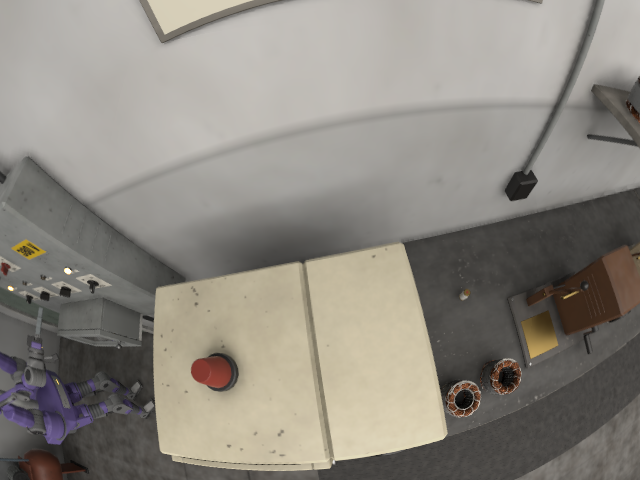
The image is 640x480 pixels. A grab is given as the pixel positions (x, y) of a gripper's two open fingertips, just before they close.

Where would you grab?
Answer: [[212, 398], [214, 346]]

